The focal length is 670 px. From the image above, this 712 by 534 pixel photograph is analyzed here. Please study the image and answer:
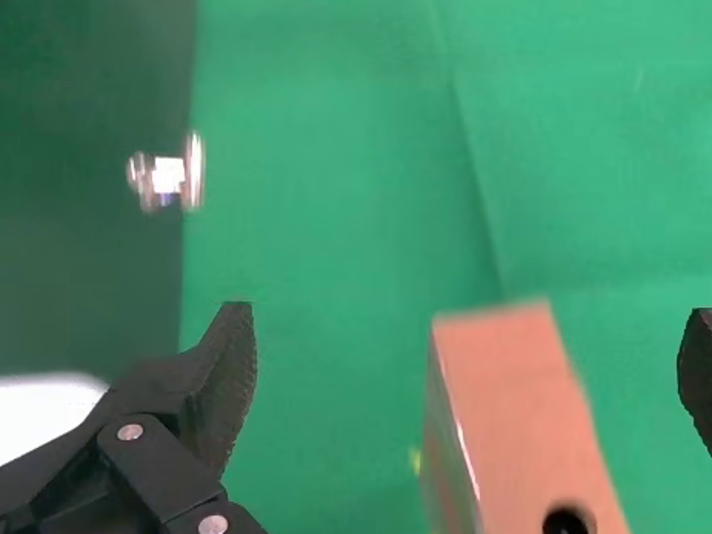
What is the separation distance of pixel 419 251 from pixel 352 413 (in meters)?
0.140

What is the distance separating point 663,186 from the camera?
1.779 feet

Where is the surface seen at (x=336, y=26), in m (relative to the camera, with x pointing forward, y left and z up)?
(0.686, 0.018, 0.240)

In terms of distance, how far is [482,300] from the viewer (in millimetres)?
500

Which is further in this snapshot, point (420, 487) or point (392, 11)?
point (392, 11)

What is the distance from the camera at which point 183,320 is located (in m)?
0.525

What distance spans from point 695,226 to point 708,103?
14.0 centimetres

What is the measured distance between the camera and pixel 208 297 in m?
0.532

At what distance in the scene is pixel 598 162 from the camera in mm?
562

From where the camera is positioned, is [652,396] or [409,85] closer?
[652,396]

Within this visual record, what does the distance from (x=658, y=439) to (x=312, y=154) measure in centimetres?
36.1

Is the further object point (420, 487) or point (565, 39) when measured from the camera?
point (565, 39)

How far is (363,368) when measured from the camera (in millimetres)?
486

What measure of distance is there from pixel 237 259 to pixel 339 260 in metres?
0.081

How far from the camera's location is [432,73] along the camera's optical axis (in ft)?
2.094

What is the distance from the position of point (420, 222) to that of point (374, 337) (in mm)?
108

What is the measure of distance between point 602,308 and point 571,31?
30.6cm

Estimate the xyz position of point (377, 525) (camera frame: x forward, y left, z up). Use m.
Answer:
(0.433, -0.015, -0.169)

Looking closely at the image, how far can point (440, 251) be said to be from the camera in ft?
1.737

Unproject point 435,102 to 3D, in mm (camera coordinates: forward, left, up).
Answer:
(620, -75, 152)

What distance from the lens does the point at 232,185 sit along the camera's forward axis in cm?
58.6
